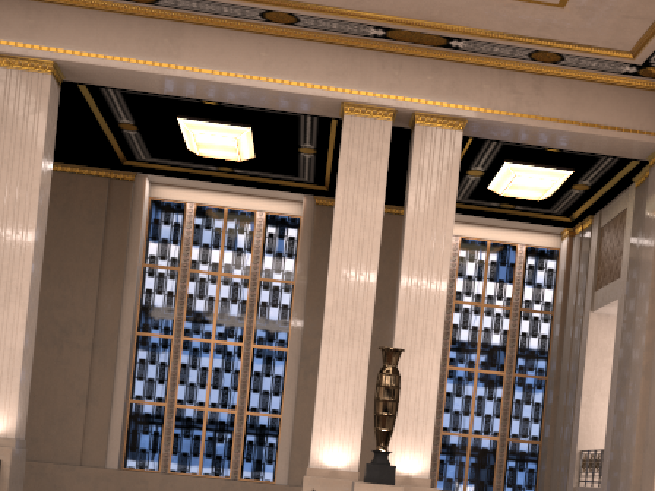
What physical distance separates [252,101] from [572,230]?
8636 millimetres

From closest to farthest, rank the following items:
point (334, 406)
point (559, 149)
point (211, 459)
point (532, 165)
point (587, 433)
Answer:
point (334, 406), point (559, 149), point (532, 165), point (587, 433), point (211, 459)

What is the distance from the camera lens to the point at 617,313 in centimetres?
2146

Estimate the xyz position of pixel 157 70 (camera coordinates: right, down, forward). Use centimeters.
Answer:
(-232, -236, 1906)

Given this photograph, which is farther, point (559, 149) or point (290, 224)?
point (290, 224)

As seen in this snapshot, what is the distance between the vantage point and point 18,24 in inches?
752

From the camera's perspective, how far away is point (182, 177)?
25.7 metres

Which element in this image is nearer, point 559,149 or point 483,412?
point 559,149

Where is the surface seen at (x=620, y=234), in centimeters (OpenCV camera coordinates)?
(507, -22, 2230)

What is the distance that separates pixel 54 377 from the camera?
25122 millimetres

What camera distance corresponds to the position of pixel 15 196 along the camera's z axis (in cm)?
1889

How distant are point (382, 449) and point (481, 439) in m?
9.09

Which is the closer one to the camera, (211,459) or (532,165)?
(532,165)

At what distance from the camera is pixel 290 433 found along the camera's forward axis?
82.5 ft

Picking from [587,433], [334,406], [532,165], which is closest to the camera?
[334,406]

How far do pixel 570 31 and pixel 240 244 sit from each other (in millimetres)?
10174

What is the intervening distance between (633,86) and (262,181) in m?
8.67

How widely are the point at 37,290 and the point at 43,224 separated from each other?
937 millimetres

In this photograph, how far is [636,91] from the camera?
19229mm

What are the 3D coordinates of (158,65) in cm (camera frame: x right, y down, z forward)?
(-230, -244, 1907)

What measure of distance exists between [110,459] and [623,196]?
10829 mm

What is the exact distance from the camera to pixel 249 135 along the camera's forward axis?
2213 cm

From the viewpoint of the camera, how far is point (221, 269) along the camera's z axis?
26.2m
